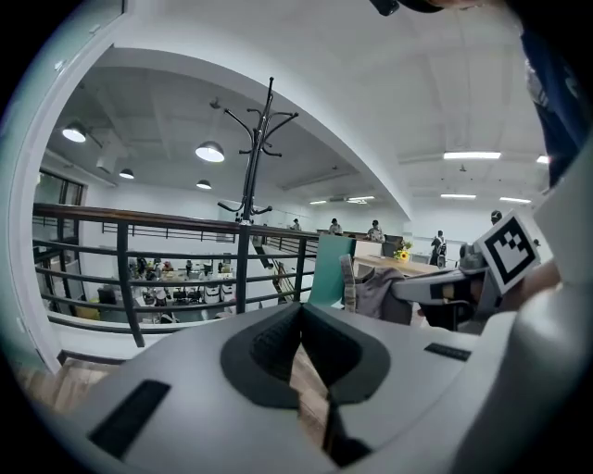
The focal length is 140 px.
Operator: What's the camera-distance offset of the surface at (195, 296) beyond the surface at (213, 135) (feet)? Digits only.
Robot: 7.1
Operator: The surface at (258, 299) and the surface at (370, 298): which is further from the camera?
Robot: surface at (258, 299)
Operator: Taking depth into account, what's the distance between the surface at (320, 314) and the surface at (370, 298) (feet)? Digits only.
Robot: 0.5
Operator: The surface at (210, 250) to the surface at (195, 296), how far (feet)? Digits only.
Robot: 6.9
